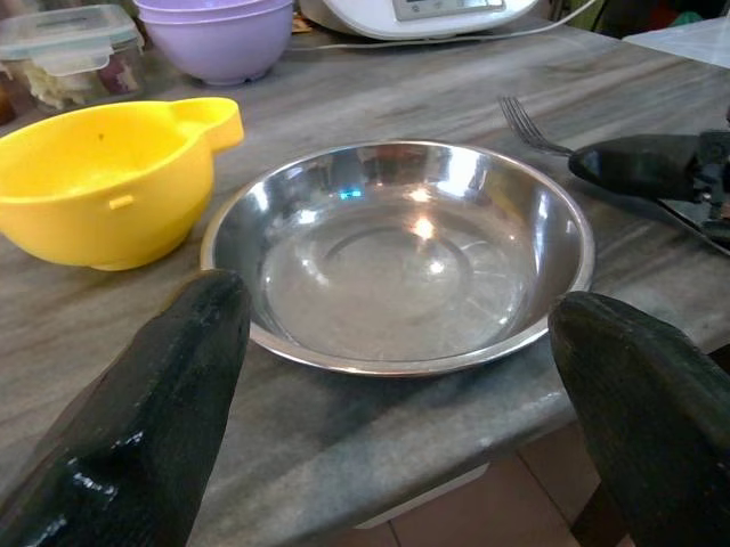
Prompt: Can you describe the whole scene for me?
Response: A grey, streaked countertop holds a shiny round metal dish between two dark gripper fingers, with a yellow bowl to its left. Behind them are purple bowls, a clear container and part of a white appliance. On the right, a fork is held in a black gripping device, and a tiled floor shows below the counter's edge.

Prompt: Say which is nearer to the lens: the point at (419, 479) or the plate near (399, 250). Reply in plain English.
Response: Of the point at (419, 479) and the plate near (399, 250), the shallower in depth is the point at (419, 479).

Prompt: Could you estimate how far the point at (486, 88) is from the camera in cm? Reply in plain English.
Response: The distance between the lens and the point at (486, 88) is 39.7cm.

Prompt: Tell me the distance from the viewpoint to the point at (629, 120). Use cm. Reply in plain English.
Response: Relative to the camera, the point at (629, 120) sits at a depth of 33.5cm.

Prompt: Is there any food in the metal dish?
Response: No, it's empty.

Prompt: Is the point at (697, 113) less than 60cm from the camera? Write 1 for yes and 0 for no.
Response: 1

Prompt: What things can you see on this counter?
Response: There is a shiny metal dish, a yellow bowl, purple bowls, a clear lidded container, a fork and part of a white appliance.

